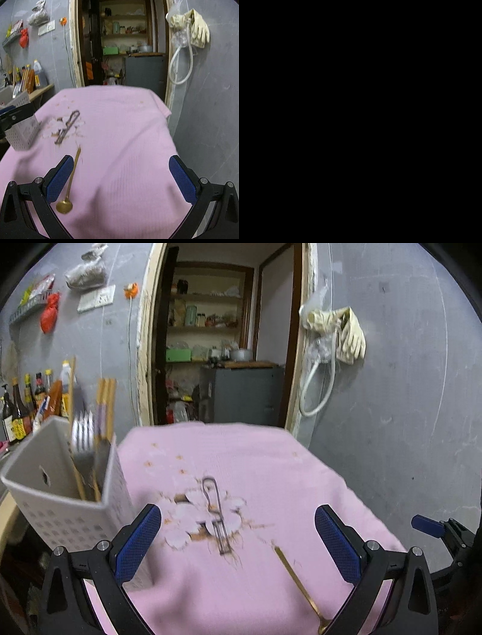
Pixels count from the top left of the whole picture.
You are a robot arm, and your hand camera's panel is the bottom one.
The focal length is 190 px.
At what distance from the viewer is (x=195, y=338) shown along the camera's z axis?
1671 mm

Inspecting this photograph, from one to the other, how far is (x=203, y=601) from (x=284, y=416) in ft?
3.055

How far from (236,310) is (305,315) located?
1.439 m

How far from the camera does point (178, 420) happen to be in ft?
5.247

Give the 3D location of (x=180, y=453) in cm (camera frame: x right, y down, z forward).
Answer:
(-12.1, 0.0, 37.6)

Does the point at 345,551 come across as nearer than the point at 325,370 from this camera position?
Yes

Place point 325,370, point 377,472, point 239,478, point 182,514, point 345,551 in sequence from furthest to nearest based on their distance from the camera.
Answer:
point 325,370 → point 377,472 → point 239,478 → point 182,514 → point 345,551

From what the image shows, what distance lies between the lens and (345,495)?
30.3 centimetres

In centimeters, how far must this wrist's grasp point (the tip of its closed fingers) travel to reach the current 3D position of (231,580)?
11.5

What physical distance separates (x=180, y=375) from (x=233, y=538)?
75.01 inches

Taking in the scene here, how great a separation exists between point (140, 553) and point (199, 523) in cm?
17.0

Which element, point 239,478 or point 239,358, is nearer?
point 239,478

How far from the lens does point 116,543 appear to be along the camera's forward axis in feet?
0.211

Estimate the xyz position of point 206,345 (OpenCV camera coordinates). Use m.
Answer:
(-0.351, -1.165, 1.747)

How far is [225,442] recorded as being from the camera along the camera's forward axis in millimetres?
441

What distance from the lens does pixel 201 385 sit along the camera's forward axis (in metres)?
1.388

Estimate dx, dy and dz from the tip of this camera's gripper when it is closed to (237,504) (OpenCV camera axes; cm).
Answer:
(-0.1, 4.3, 15.0)

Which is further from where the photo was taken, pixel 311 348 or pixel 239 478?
pixel 311 348

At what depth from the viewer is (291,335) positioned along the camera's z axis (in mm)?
781

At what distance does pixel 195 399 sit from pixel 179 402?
19.3 centimetres

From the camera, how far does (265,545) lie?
0.712 ft

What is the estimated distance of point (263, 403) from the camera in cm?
122.0

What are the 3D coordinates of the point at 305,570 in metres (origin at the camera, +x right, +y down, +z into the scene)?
(0.082, 0.143, 0.184)

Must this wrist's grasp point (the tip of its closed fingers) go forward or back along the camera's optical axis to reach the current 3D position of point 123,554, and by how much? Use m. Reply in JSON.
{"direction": "back", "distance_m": 0.070}

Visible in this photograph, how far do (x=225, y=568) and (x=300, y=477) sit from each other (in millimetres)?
236

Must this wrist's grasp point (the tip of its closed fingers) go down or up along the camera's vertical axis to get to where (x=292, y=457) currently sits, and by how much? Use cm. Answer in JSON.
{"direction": "up", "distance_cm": 2.6}

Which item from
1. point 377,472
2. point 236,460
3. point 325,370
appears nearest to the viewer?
point 236,460
